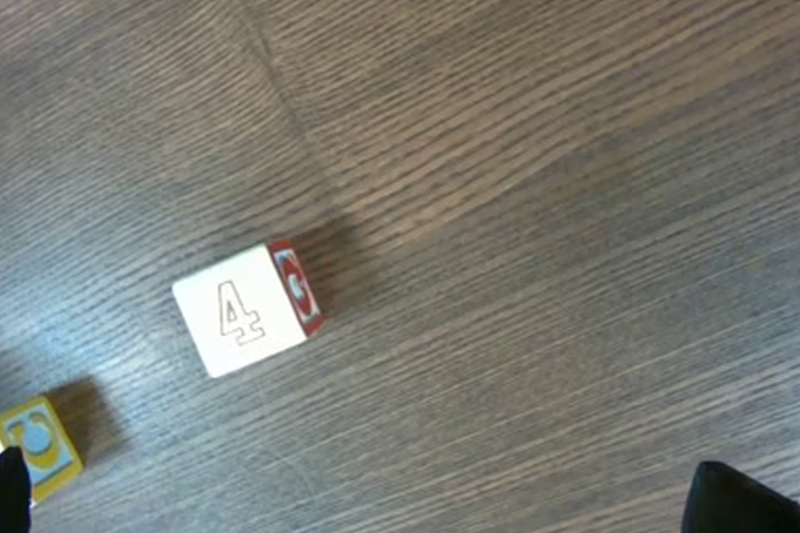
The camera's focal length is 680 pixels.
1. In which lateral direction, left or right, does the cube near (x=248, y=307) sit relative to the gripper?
left
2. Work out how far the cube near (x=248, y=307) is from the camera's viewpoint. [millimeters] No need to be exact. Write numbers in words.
one hundred eighty-eight millimetres
